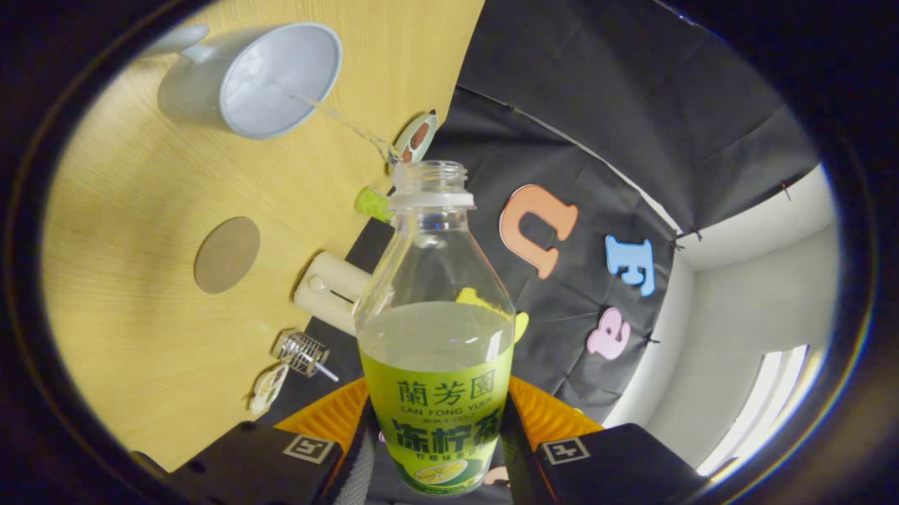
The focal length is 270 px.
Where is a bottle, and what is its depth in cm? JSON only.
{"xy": [434, 310], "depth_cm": 8.7}
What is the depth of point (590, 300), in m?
0.939
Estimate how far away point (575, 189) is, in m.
0.921
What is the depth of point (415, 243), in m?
0.096
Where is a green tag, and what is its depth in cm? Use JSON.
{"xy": [438, 409], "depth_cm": 8.4}
